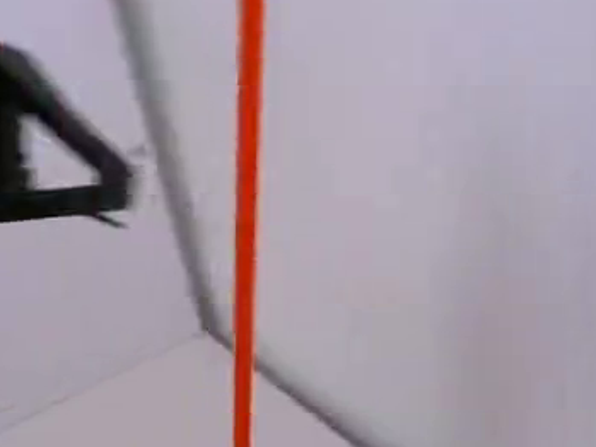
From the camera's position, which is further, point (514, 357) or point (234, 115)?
point (234, 115)

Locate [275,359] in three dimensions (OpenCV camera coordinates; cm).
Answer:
(-3.1, 18.4, 90.1)

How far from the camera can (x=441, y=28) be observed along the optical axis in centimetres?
48.8

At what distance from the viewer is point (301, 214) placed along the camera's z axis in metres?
0.727

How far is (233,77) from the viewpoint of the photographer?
745 mm

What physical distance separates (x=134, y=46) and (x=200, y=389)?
1.543 ft

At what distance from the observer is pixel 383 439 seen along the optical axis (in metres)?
0.743

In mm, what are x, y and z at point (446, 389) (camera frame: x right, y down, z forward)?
(136, 154, 624)

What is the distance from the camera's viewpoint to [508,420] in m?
0.569

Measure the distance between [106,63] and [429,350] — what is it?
1.809ft

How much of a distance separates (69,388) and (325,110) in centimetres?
57.4

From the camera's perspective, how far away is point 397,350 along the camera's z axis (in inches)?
26.26

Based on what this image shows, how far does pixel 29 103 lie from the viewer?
22.5 centimetres

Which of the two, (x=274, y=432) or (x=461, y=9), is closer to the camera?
(x=461, y=9)

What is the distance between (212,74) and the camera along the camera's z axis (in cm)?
77.5

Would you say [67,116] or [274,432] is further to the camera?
[274,432]

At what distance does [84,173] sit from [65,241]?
0.096 meters

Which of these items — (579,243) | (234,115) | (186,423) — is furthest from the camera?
(186,423)

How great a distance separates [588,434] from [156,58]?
2.174 feet

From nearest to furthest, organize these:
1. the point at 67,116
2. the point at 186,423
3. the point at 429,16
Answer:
the point at 67,116
the point at 429,16
the point at 186,423

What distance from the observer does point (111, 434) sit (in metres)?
0.840

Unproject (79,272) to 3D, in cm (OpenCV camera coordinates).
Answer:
(-30.4, 6.7, 90.6)

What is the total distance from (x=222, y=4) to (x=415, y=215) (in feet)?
1.026
